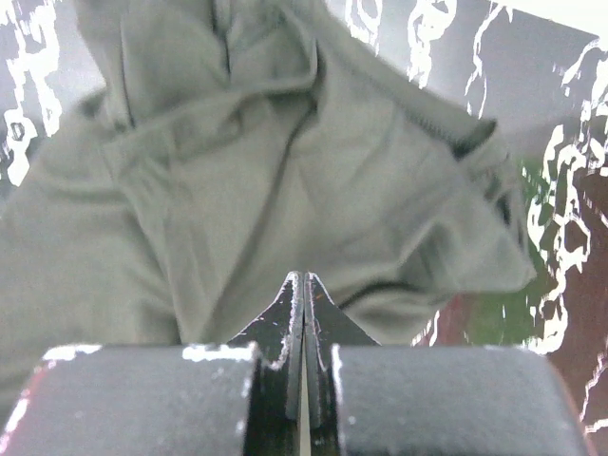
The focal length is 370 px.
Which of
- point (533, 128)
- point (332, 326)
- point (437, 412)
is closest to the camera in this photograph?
point (437, 412)

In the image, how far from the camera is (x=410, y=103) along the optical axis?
22.2 centimetres

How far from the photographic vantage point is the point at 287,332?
0.086m

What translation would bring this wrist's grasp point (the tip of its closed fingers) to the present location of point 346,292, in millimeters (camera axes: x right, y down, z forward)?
(21, 11, 41)

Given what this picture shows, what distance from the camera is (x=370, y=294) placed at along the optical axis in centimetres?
19.6

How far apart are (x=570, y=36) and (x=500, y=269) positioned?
179 millimetres

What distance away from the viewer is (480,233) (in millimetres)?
179

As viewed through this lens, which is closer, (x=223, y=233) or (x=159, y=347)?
(x=159, y=347)

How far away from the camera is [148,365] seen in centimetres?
3.3

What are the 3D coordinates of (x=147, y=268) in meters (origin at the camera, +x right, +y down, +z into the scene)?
(-0.087, 0.020, 0.200)

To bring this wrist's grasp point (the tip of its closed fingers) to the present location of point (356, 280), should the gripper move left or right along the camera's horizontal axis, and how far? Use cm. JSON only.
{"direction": "right", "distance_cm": 2.6}

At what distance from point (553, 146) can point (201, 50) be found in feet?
0.748

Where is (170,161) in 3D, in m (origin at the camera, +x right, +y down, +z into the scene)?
(-0.064, -0.033, 0.173)

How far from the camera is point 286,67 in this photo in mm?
203

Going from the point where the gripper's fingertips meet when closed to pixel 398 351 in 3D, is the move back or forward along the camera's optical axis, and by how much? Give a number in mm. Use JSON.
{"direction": "back", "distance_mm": 115}

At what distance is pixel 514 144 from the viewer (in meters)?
0.239

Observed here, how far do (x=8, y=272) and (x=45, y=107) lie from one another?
8.6cm

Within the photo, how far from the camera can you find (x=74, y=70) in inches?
7.49

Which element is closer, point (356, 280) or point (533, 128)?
point (356, 280)

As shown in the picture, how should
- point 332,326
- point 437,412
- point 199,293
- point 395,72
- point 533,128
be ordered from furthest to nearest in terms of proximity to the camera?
point 533,128 → point 395,72 → point 199,293 → point 332,326 → point 437,412

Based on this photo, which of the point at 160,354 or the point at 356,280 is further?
the point at 356,280

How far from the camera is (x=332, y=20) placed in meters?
0.213

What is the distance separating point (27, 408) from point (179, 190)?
0.154 m

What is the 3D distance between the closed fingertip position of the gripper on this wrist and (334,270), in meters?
0.040

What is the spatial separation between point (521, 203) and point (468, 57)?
99mm

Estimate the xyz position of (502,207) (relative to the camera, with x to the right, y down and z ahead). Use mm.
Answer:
(125, -16, 237)

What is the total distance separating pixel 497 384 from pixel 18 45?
24.7 centimetres
